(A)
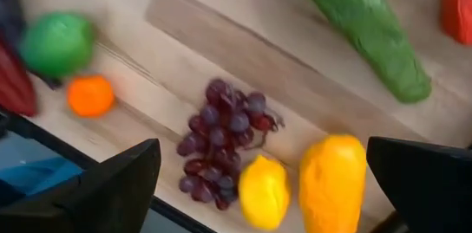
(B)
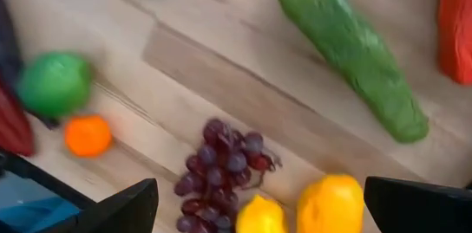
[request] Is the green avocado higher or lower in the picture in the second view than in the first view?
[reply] lower
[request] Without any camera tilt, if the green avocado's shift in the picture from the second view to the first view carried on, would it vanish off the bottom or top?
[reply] top
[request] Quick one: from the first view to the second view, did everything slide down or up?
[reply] down
